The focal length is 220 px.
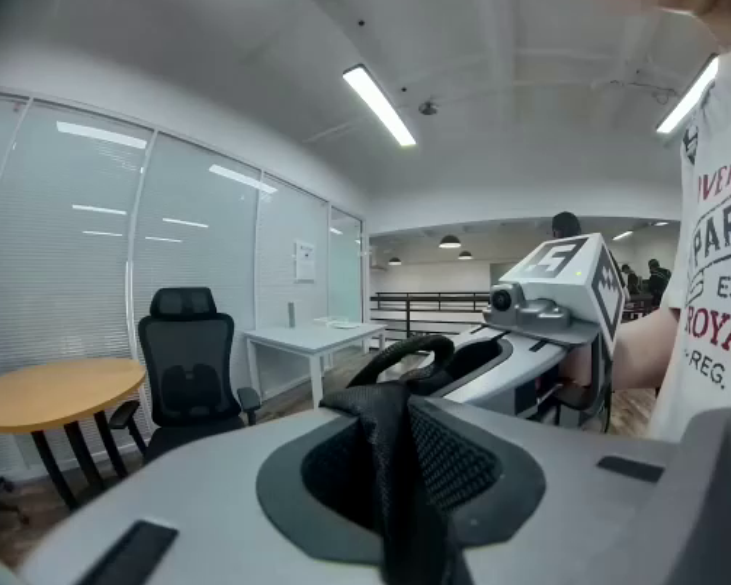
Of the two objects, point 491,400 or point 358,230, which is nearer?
point 491,400

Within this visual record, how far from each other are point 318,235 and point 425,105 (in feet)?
6.366

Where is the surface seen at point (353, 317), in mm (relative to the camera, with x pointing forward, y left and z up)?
(3582, 194, -415)

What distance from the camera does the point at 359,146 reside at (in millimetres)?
2819

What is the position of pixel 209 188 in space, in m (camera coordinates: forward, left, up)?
(1.635, 1.369, 0.885)

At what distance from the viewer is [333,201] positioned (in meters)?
3.058

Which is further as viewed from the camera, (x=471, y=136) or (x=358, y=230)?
(x=358, y=230)

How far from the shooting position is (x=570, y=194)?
6.614 feet

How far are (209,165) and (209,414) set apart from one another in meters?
1.923

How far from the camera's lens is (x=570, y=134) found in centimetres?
182.6

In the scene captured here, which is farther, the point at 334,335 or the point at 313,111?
the point at 313,111

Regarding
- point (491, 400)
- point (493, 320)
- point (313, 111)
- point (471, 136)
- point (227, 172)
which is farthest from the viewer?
point (471, 136)

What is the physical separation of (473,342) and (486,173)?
11.321 ft

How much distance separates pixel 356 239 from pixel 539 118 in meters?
3.400

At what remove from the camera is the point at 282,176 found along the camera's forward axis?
227.2 cm

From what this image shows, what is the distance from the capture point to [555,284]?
0.385 feet

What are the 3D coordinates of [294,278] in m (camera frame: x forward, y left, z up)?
(2.505, 0.821, 0.158)

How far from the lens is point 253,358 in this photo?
6.458ft

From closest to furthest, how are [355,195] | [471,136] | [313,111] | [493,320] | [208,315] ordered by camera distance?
1. [493,320]
2. [208,315]
3. [313,111]
4. [471,136]
5. [355,195]

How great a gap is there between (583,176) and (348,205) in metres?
3.489

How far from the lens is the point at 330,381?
259.7 cm

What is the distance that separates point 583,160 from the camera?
1820 mm

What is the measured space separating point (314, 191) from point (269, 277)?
1297 millimetres
